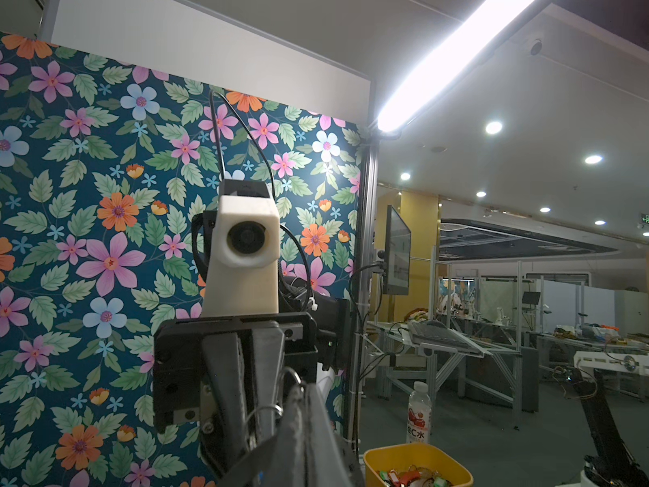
Q: Which sits further from the lens, the point at (466, 66) or the point at (257, 205)?
A: point at (466, 66)
Q: Need depth of the point at (237, 348) from the camera. [cm] Just the number.
A: 15.9
Q: the depth at the point at (477, 45)? [cm] Just the number.
A: 50.1
